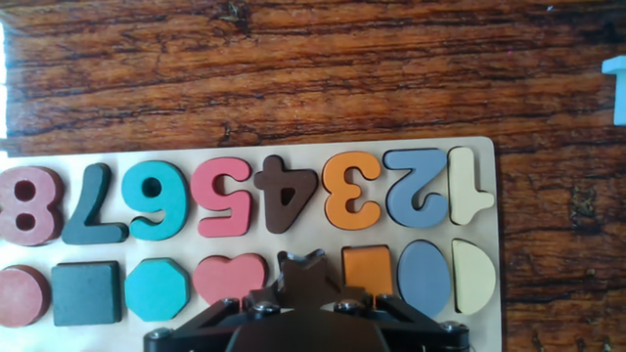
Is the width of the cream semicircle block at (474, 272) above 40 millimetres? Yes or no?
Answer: no
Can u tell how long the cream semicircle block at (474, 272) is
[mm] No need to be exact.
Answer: Roughly 38 millimetres at its longest.
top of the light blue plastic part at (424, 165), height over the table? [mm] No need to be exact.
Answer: Its top is 21 millimetres up.
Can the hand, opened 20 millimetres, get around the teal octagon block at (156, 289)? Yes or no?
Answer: no
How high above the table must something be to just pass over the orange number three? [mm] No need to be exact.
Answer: Its top is 23 millimetres up.
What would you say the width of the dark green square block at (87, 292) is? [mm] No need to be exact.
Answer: 35 millimetres or so.
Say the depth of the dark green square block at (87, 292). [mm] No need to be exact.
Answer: Roughly 244 millimetres from the viewpoint.
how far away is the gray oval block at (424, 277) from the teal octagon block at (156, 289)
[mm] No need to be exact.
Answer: Close to 150 millimetres.
